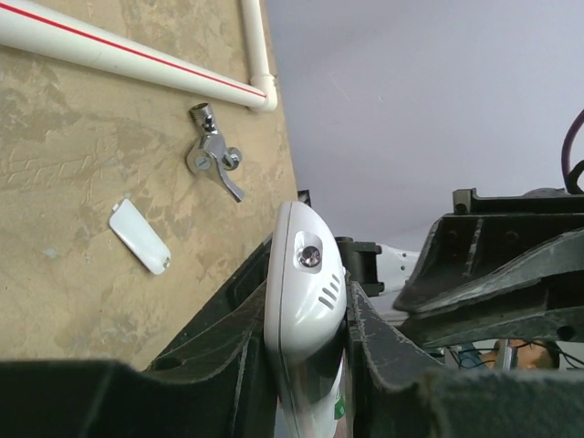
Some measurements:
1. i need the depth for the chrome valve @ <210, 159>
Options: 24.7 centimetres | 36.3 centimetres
36.3 centimetres
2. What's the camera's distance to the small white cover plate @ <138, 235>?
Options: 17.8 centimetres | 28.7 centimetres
28.7 centimetres
